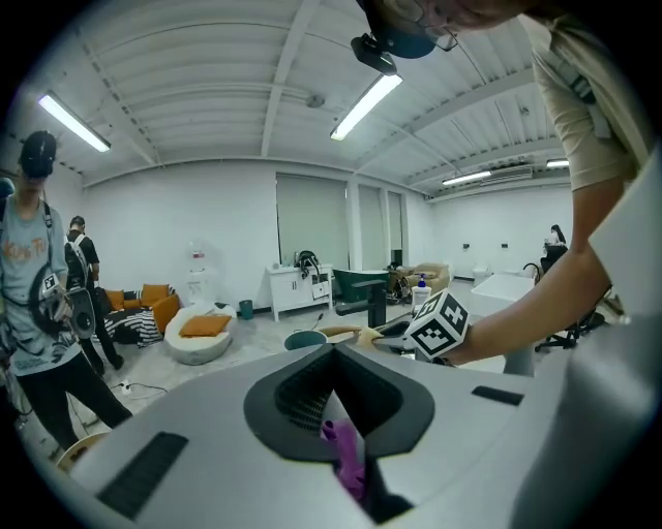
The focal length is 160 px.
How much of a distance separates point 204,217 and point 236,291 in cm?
133.8

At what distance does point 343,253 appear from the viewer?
3.384 metres

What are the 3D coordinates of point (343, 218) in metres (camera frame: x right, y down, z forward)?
(0.270, -1.060, 3.322)

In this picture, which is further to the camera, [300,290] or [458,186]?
[458,186]

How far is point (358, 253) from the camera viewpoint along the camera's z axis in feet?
11.111

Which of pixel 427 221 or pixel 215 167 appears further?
pixel 427 221

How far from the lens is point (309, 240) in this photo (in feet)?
9.813

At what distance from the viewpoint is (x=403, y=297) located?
2.749 meters

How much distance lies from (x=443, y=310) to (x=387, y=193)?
13.575 ft

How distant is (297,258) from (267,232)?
0.692m

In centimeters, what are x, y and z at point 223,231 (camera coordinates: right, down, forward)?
(-174.9, -56.5, 220.4)

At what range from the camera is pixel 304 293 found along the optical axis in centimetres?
239.6

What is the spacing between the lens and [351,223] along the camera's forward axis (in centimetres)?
328.6

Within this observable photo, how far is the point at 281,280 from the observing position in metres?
2.220

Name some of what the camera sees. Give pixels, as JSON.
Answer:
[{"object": "purple cloth", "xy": [350, 466]}]

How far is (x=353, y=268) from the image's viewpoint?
3.422 metres

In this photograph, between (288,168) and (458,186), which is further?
(458,186)

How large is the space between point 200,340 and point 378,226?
398.1 centimetres
